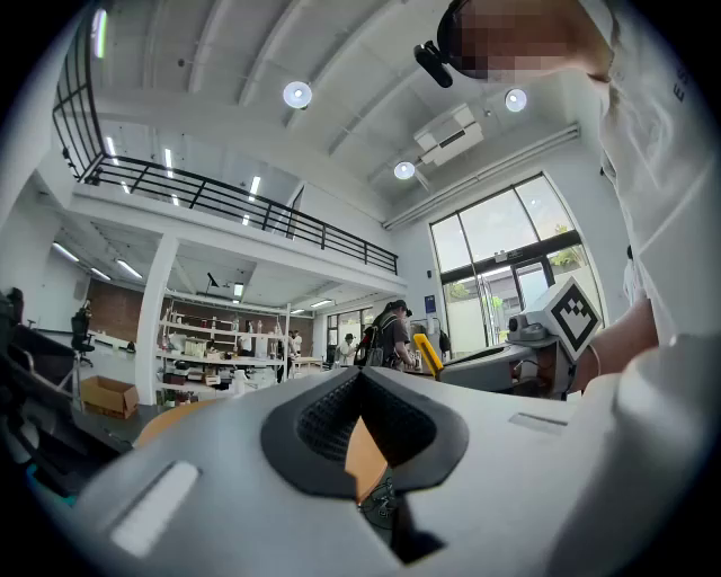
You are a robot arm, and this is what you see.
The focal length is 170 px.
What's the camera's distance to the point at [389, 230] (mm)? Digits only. 5826
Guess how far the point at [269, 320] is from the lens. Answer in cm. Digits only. 609.7
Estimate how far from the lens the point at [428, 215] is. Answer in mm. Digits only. 4953
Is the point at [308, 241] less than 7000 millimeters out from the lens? yep
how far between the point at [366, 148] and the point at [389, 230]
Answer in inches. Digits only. 108.8
